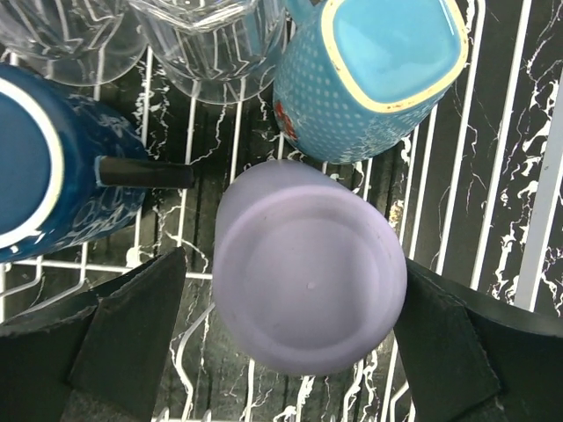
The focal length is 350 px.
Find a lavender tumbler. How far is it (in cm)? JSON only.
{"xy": [308, 273], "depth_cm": 10.2}
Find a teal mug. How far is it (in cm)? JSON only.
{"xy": [369, 71], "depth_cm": 12.3}
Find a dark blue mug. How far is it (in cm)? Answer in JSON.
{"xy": [44, 168], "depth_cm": 13.6}
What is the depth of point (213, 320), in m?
0.26
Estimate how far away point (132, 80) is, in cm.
23.2
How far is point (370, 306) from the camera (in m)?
0.10
